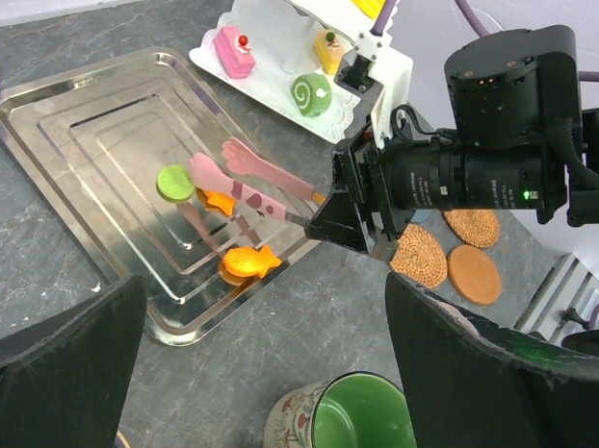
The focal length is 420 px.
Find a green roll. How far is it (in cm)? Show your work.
Pixel: (309, 87)
Edge pixels: (303, 75), (322, 112)
Apparent size = √((322 - 303)² + (112 - 75)²) = 42 px
Actual size ≈ 5.8 cm
Distance from the camera = focal length · actual size / apparent size = 420 · 5.8 / 42 = 58.0 cm
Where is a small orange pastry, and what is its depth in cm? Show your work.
Pixel: (247, 261)
Edge pixels: (224, 264), (279, 260)
Apparent size = √((279 - 224)² + (264 - 260)²) = 55 px
Actual size ≈ 6.3 cm
Distance from the camera = focal length · actual size / apparent size = 420 · 6.3 / 55 = 48.1 cm
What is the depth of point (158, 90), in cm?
54.3
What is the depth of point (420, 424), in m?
0.116
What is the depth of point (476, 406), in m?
0.084
